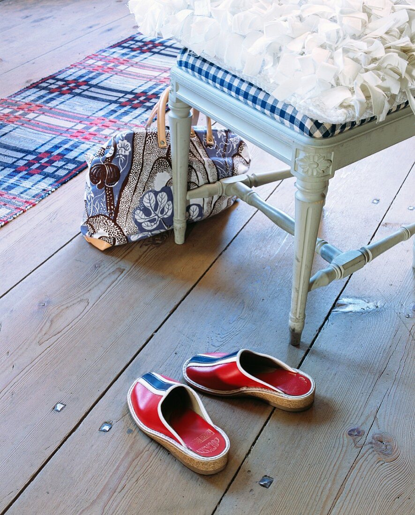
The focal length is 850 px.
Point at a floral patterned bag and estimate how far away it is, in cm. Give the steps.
Pixel: (149, 180)
Endpoints: (84, 215), (240, 139)
Span in pixels = sqrt((240 - 84)**2 + (215 - 139)**2) = 174 px
Actual span ~ 42.6 cm
Depth = focal length * actual span / span in pixels = 850 * 42.6 / 174 = 208.1 cm
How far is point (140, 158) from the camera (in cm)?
203.6
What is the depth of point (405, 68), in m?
1.480
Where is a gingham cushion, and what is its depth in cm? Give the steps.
Pixel: (262, 98)
Endpoints: (177, 62), (397, 110)
Span in pixels = sqrt((397 - 177)**2 + (110 - 62)**2) = 225 px
Actual span ~ 43.3 cm
Depth = focal length * actual span / span in pixels = 850 * 43.3 / 225 = 163.6 cm
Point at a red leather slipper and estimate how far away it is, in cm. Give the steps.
Pixel: (251, 378)
Endpoints: (184, 365), (314, 391)
Span in pixels = sqrt((314 - 184)**2 + (391 - 365)**2) = 133 px
Actual span ~ 26.7 cm
Depth = focal length * actual span / span in pixels = 850 * 26.7 / 133 = 170.6 cm
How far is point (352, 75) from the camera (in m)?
1.459
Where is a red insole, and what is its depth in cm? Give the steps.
Pixel: (197, 433)
Endpoints: (171, 412), (221, 452)
Span in pixels = sqrt((221 - 171)**2 + (452 - 412)**2) = 64 px
Actual span ~ 12.1 cm
Depth = focal length * actual span / span in pixels = 850 * 12.1 / 64 = 160.7 cm
